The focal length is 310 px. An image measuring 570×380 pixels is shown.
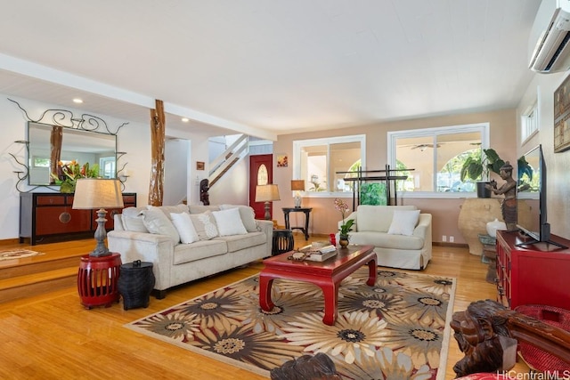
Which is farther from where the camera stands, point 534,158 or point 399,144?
point 399,144

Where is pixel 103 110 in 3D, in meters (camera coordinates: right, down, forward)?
(-3.25, -1.42, 5.56)

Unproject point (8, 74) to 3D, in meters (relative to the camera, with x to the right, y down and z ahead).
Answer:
(-3.33, -1.39, 3.73)

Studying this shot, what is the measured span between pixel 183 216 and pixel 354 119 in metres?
4.17

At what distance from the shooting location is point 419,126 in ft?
20.6

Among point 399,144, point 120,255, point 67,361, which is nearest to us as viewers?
point 67,361

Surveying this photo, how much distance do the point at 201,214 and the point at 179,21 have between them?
2.30 metres

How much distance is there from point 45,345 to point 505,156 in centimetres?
676

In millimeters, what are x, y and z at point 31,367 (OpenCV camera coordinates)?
(-1543, 1084, 1888)

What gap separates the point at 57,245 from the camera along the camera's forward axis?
190 inches

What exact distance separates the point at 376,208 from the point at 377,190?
5.17ft

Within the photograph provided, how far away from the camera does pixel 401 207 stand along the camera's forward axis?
5109 mm

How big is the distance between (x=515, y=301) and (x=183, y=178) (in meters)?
8.01

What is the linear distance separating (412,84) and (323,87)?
1240mm

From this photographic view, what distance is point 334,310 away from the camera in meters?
2.47

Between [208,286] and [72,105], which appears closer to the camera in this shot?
[208,286]

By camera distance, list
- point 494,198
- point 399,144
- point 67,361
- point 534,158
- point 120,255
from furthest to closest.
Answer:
point 399,144 > point 494,198 > point 120,255 > point 534,158 > point 67,361

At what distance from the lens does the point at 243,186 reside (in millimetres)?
9758

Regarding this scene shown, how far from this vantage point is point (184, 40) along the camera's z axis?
3137 millimetres

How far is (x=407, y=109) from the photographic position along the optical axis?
222 inches

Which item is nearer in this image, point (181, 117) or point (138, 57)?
point (138, 57)

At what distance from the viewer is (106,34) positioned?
3.01 m

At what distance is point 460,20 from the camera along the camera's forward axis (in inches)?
108
